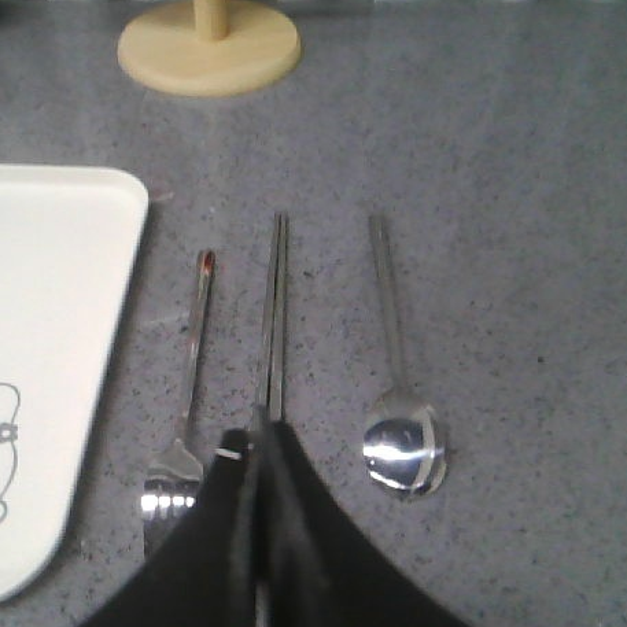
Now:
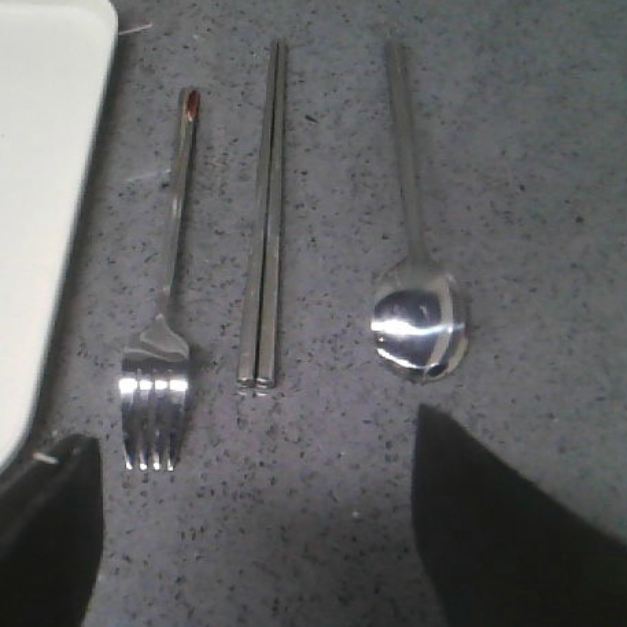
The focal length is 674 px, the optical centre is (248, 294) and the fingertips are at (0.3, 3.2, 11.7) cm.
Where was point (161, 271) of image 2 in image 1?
[179, 400]
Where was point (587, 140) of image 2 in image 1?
[544, 293]
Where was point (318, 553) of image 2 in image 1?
out of view
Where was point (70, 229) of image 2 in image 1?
[103, 366]
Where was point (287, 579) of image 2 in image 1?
out of view
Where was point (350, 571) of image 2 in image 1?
out of view
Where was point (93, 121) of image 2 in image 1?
[126, 277]
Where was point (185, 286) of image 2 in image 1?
[200, 414]
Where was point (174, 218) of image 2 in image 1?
[192, 356]
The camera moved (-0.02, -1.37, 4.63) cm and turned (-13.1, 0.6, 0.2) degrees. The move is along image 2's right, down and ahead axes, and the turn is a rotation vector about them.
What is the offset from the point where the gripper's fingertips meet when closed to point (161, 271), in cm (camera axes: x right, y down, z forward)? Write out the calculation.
In image 1: (179, 400)
Lens distortion: small
Corrected for the turn = (179, 400) rotated by (13.1, -0.6, -0.2) degrees = (173, 245)
Shift in y = 245 − 271 = -26 px
Pixels from centre = 245 − 294 = -49 px
Depth = (focal length × move down − pixels from centre × move ahead) / shift = (674 × (-1.37) − (-49) × 4.63) / (-26) = (-923.38 − (-226.87)) / (-26) = -696.51 / (-26) = 26.8 cm
Right of the camera = (x − centre x) × depth / focal length = (161 − 248) × 26.8 / 674 = -3.5 cm
Down from the camera = (y − centre y) × depth / focal length = (271 − 294) × 26.8 / 674 = -0.9 cm
From the fingertips = (right, down, depth) − fingertips = (-3.5, -0.9, 26.8) − (0.3, 3.2, 11.7) = (-3.8, -4.1, 15.1) cm
Between the fingers? no
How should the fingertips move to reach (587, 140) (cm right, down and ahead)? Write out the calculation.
In image 1: (544, 293)
Lens distortion: small
Corrected for the turn = (544, 293) rotated by (13.1, -0.6, -0.2) degrees = (543, 135)
Shift in x = 543 − 587 = -44 px
Pixels from centre = 543 − 248 = 295 px
Depth = (focal length × move right − pixels from centre × move ahead) / shift = (674 × (-0.02) − 295 × 4.63) / (-44) = (-13.48 − 1365.85) / (-44) = -1379.33 / (-44) = 31.3 cm
Right of the camera = (x − centre x) × depth / focal length = (587 − 248) × 31.3 / 674 = 15.7 cm
Down from the camera = (y − centre y) × depth / focal length = (140 − 294) × 31.3 / 674 = -7.2 cm
From the fingertips = (right, down, depth) − fingertips = (15.7, -7.2, 31.3) − (0.3, 3.2, 11.7) = (15.4, -10.4, 19.6) cm
Between the fingers? no
